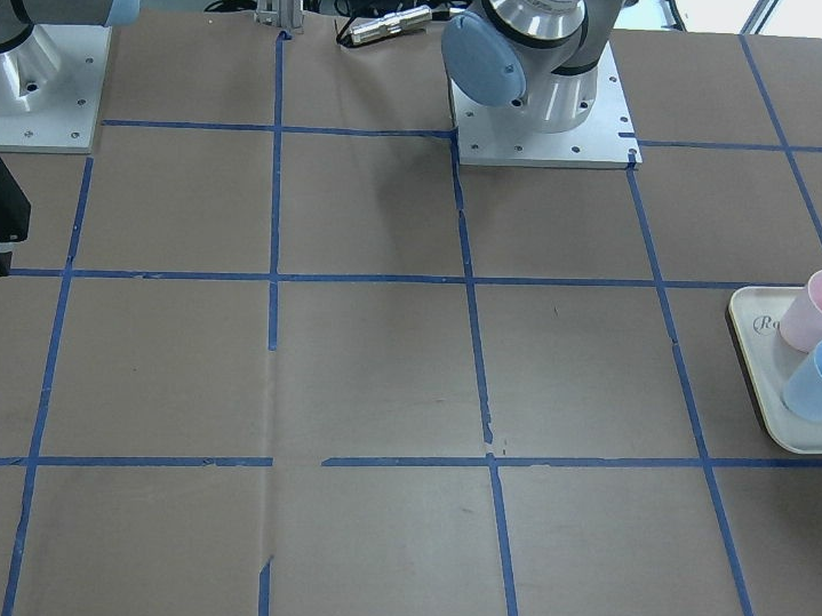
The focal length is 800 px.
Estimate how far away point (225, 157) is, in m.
1.059
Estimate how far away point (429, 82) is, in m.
1.151
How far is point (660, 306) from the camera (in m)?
0.978
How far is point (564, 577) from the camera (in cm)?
80.5
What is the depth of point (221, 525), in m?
0.817
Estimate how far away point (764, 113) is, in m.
1.150
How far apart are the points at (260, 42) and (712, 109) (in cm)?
66.3
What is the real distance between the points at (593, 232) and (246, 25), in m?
0.593
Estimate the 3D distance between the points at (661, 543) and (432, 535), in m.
0.239
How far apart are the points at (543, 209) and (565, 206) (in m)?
0.030
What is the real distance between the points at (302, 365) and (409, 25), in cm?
59.5
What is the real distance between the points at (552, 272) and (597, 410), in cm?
19.0
